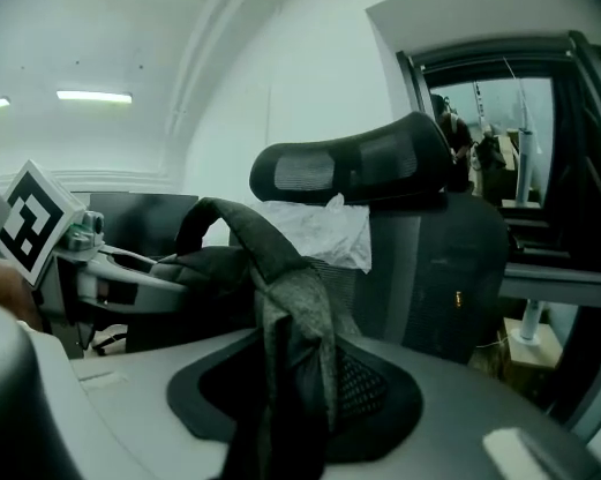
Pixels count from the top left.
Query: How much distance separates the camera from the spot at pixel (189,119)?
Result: 2472 millimeters
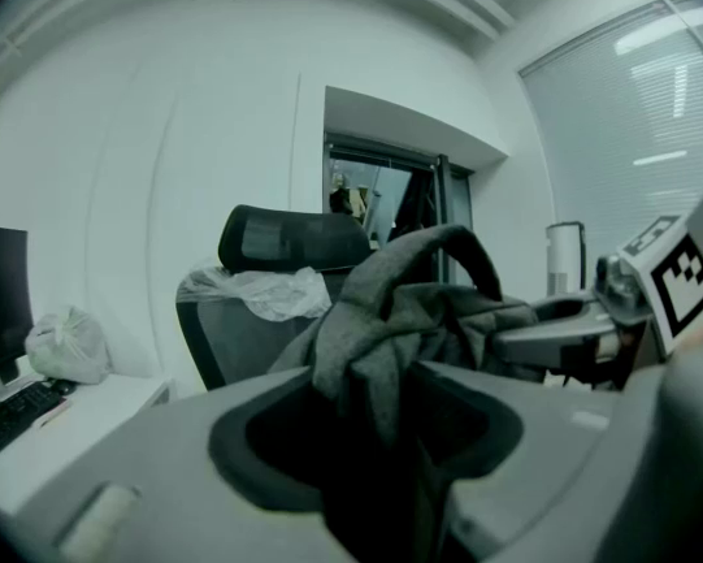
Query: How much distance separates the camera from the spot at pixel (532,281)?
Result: 982 millimeters
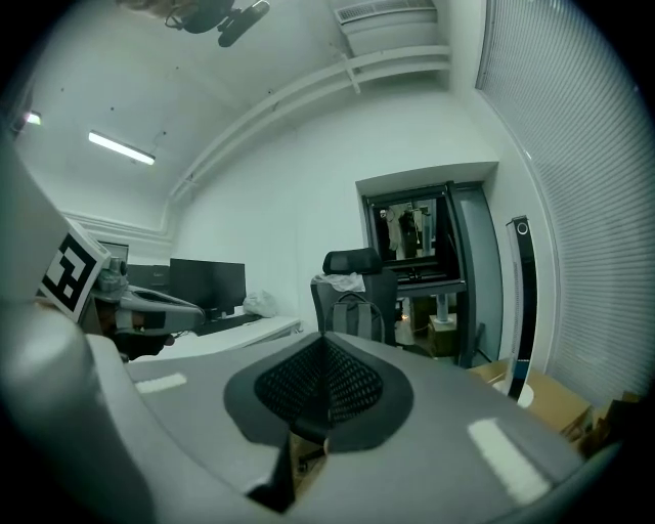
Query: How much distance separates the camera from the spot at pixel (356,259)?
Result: 1016 millimeters
